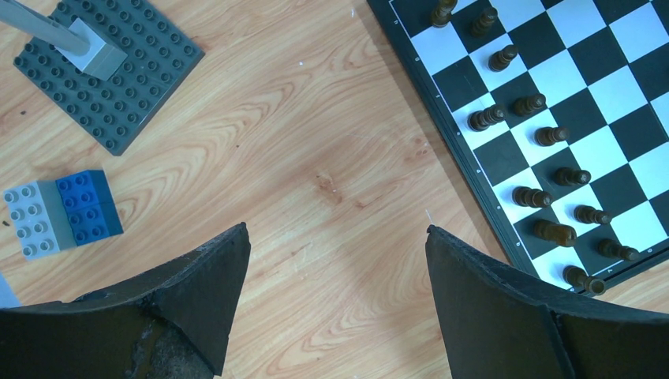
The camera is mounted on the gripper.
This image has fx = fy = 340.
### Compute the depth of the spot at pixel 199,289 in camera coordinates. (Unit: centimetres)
9.4cm.

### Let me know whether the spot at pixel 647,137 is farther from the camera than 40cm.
No.

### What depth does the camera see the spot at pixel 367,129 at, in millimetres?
310mm.

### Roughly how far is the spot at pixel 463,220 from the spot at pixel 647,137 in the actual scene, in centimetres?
16.0cm.

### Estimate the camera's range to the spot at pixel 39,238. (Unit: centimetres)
28.9cm.

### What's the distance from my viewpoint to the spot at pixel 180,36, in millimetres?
303mm.

